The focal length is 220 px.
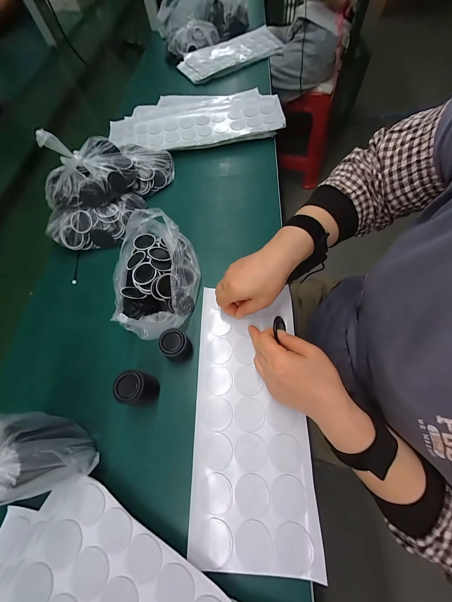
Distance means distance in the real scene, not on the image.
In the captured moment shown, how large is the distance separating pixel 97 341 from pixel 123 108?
47.64 inches

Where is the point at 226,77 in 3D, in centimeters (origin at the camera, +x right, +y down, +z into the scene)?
(0.3, -70.4, 70.2)

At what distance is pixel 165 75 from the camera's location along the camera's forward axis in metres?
0.914

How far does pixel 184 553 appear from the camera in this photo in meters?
0.230

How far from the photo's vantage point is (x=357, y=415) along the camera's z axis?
0.230 m

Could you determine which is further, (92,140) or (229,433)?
(92,140)

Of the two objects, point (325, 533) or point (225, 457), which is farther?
point (325, 533)

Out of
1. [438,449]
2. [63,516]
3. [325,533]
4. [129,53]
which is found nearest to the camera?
[438,449]

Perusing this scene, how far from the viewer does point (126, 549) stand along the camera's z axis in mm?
237

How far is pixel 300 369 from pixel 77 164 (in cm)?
48.3

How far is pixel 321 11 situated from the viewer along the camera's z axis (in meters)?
0.896

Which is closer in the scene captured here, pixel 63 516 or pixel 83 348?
pixel 63 516

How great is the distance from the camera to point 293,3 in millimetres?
1093

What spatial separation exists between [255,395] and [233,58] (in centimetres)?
97.9

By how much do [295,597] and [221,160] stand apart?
2.239 ft

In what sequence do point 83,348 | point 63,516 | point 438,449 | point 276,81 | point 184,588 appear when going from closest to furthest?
point 438,449 → point 184,588 → point 63,516 → point 83,348 → point 276,81

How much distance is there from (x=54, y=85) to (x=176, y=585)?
1664mm

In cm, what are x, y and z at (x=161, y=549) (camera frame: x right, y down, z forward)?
(-6.7, 25.7, 23.1)

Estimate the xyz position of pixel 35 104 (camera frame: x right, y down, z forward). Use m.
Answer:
(-0.905, -0.931, 1.059)

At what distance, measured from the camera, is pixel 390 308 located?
241 millimetres

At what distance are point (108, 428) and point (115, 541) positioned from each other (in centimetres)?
11.8

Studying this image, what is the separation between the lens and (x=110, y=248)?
1.394 feet

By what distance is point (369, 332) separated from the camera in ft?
0.899
